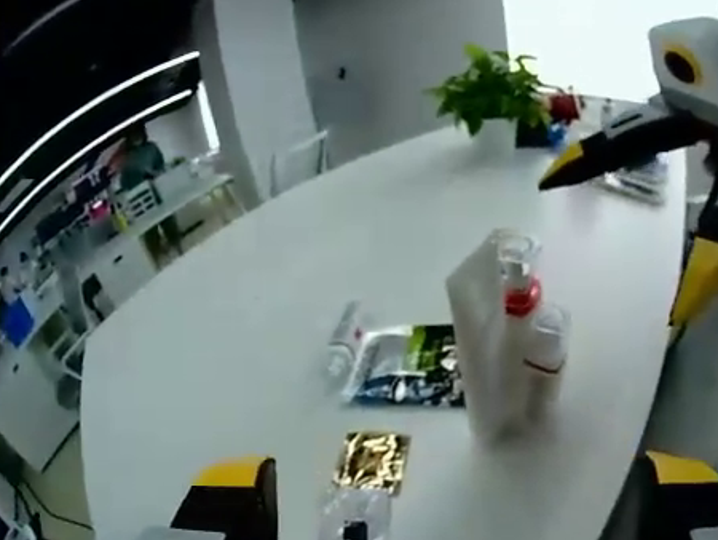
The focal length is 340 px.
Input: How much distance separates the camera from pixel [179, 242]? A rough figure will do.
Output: 3.62 m
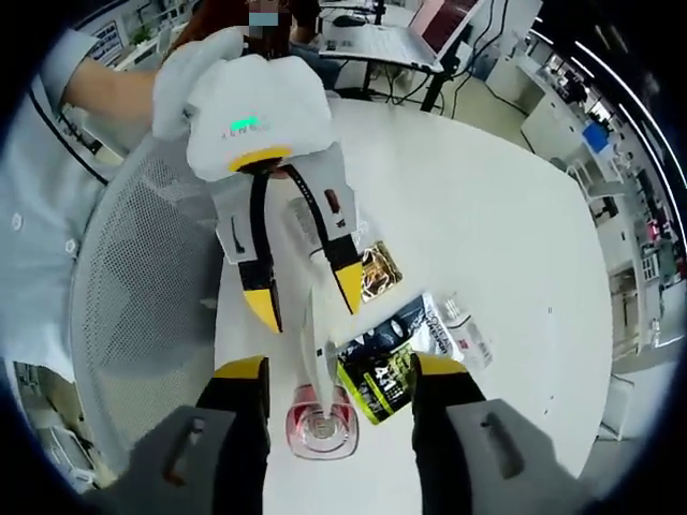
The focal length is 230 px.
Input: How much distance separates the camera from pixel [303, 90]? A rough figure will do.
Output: 0.07 m
